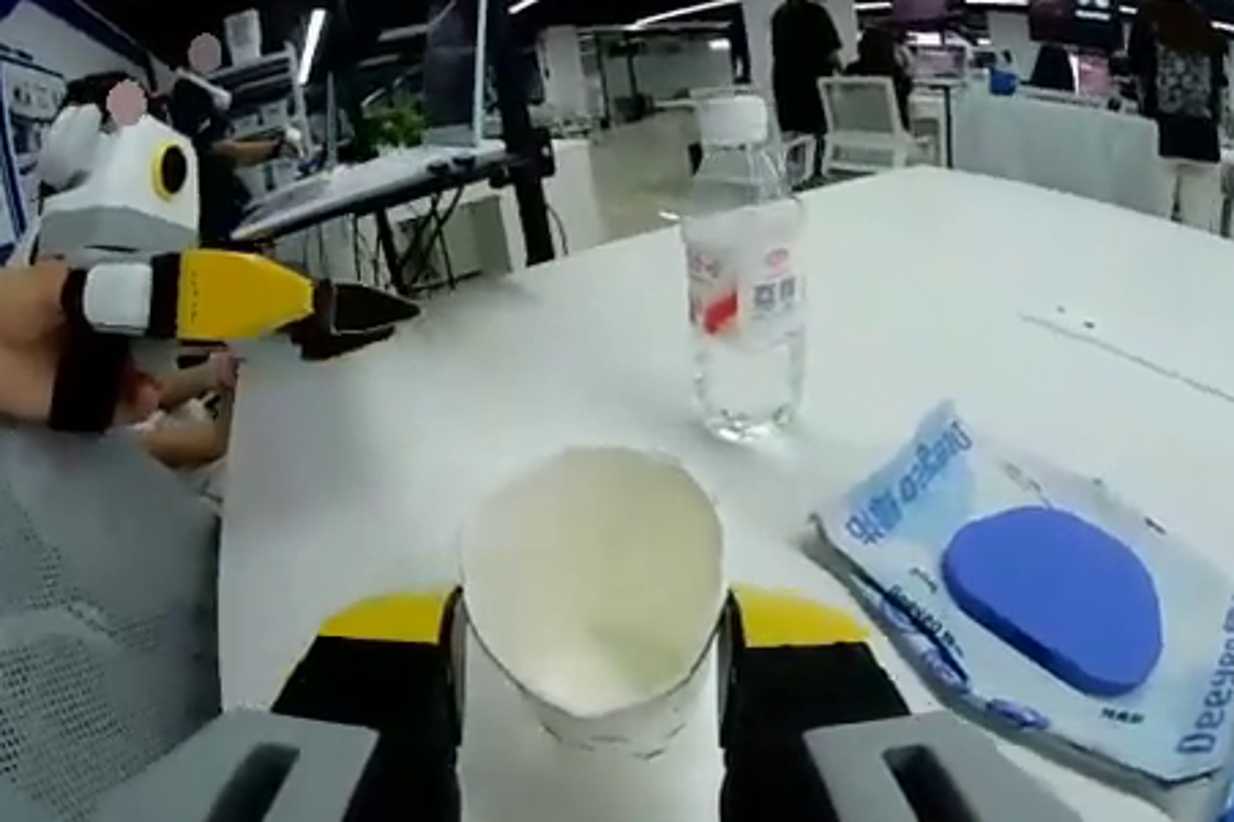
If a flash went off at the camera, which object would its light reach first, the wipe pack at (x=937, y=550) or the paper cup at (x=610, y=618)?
the paper cup
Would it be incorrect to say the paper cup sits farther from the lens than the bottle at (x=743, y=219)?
yes
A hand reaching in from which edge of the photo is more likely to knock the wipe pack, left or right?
right
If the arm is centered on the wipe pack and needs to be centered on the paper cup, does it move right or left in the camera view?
left
